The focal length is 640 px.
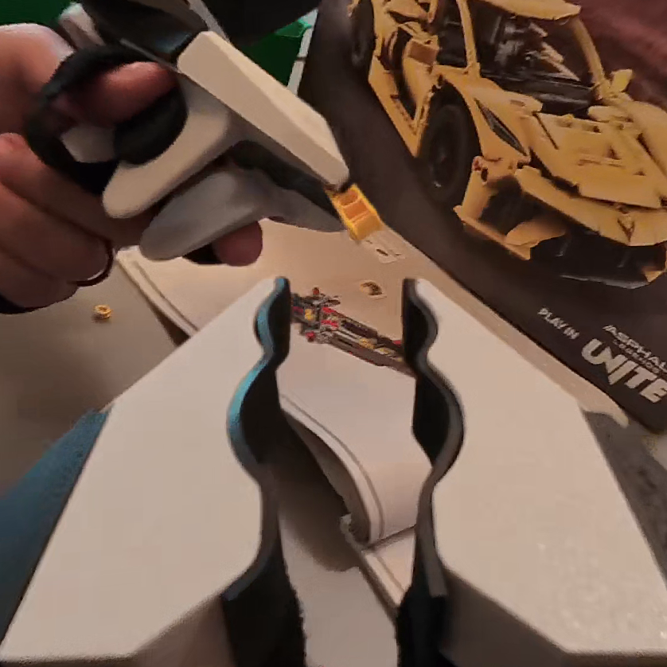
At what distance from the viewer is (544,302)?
1.360 feet

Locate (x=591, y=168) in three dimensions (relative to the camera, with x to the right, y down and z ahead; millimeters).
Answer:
(152, -96, 374)

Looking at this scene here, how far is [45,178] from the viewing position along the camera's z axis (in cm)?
21.6

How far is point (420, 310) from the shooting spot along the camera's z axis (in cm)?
12.0

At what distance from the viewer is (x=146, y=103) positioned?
19.5cm

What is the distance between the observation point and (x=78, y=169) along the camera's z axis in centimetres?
21.5

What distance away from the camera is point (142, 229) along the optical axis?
0.760 feet

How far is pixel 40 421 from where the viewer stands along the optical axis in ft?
0.907

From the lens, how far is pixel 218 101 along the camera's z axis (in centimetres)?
18.3

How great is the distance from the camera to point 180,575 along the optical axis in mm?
71
